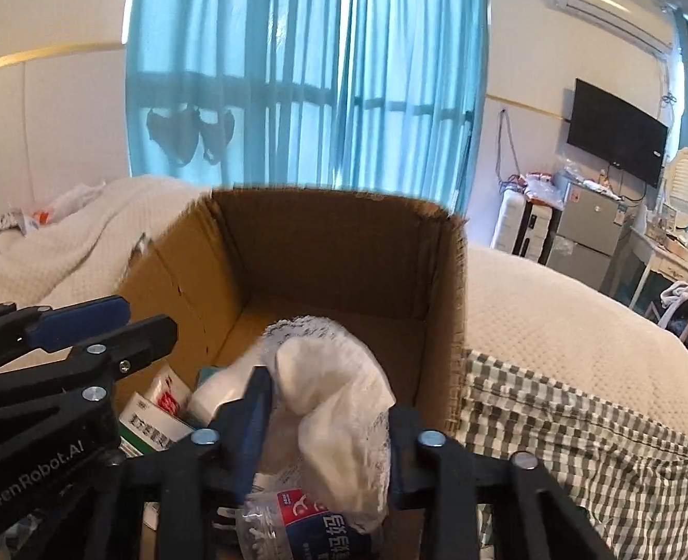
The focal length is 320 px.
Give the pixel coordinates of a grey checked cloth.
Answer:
[578,439]

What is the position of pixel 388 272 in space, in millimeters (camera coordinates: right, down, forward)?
(38, -7, 276)

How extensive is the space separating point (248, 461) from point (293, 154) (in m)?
1.775

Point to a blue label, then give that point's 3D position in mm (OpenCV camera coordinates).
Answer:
(303,533), at (-20, 143, 139)

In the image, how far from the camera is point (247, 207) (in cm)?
26.8

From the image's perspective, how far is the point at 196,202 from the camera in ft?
0.834

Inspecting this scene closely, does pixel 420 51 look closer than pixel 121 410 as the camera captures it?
No

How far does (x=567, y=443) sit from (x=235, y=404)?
0.292 m

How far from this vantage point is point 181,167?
1015mm

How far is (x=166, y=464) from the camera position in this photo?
60mm

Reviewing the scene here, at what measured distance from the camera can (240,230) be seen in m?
0.289

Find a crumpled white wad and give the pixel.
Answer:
(334, 403)

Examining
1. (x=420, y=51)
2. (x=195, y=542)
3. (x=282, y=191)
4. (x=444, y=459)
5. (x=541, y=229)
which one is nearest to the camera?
(x=195, y=542)

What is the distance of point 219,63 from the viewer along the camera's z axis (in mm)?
921

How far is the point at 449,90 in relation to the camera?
1.694 m

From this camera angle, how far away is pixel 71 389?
5.9 centimetres

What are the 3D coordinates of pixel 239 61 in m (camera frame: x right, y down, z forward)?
(-0.388, -0.872, 1.002)

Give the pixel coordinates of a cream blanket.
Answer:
(552, 309)

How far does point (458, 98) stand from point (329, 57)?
833mm

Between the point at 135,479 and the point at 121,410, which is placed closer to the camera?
the point at 135,479

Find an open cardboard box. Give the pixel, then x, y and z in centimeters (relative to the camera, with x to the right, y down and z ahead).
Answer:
(329, 195), at (-1.0, -6.4, 24.0)

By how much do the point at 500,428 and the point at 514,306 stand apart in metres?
0.165
